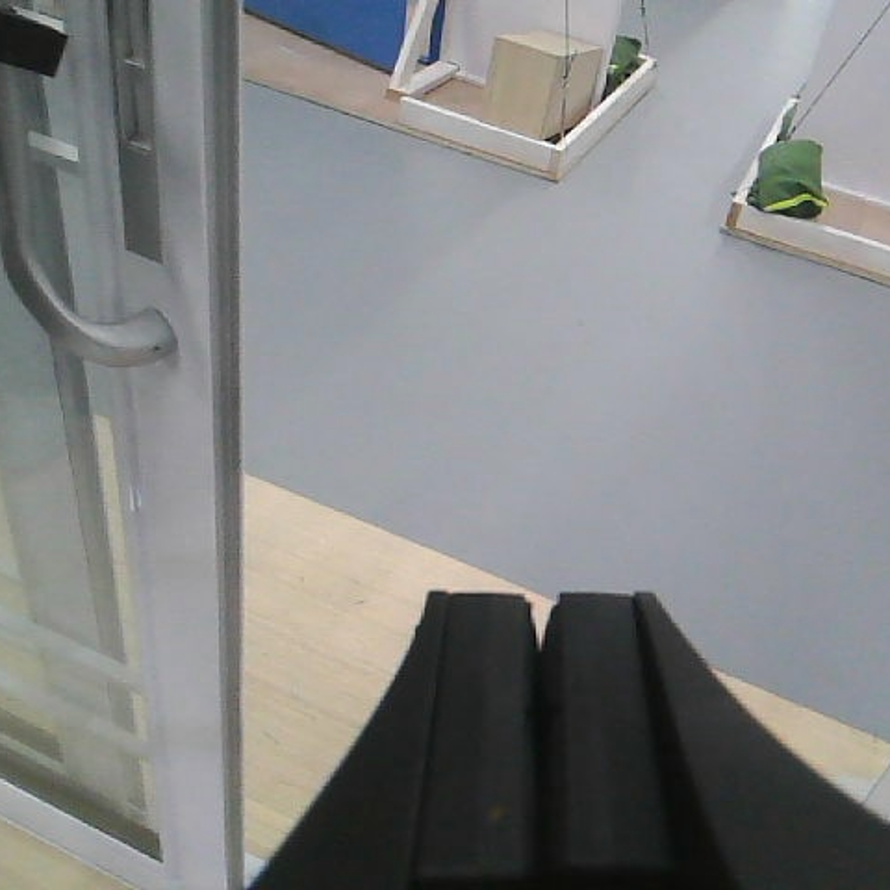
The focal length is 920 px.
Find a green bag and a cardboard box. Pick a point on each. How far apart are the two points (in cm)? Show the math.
Green bag: at (792, 180), depth ≈ 261.4 cm
Cardboard box: at (546, 84), depth ≈ 267.3 cm
Offset across the image ≈ 75.9 cm
Depth offset = 267.3 − 261.4 = 5.9 cm
Total distance = √(offset across the image² + depth offset²) = √(75.9² + 5.9²) = 76.1 cm
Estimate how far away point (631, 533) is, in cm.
160.9
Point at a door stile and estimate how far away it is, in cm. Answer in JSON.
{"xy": [195, 466], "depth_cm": 60.7}
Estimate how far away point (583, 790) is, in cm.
8.1
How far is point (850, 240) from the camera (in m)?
2.614
